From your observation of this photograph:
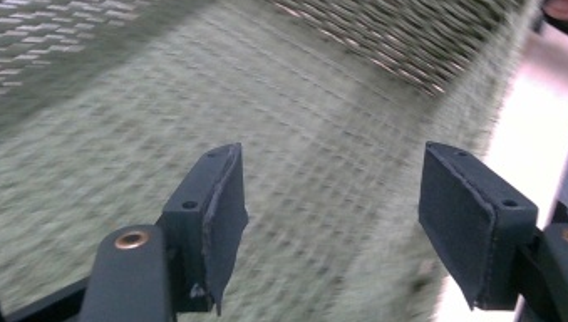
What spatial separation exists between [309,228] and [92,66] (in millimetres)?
203

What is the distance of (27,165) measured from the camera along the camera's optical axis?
230 mm

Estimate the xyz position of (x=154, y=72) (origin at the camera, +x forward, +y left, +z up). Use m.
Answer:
(0.285, 0.100, 0.069)

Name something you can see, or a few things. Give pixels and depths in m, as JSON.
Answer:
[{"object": "basket floor", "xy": [113, 114], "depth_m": 0.259}]

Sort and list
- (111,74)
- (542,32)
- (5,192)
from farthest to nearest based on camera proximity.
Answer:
(542,32), (111,74), (5,192)

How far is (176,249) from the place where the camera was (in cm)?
7.0

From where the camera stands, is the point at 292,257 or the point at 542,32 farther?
the point at 542,32

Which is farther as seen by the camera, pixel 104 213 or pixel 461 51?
pixel 461 51

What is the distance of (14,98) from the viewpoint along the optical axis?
0.25 metres

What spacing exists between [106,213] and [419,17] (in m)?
0.28

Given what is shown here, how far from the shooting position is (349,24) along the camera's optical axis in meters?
0.33

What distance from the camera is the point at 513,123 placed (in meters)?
0.33

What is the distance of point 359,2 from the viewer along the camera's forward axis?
0.32m

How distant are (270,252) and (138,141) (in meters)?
0.12

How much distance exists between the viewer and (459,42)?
28.9 centimetres

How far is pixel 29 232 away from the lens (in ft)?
0.69

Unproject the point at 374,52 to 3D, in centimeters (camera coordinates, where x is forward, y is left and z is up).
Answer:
(33.7, -8.6, 10.2)

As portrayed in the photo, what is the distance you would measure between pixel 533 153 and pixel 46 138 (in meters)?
0.39
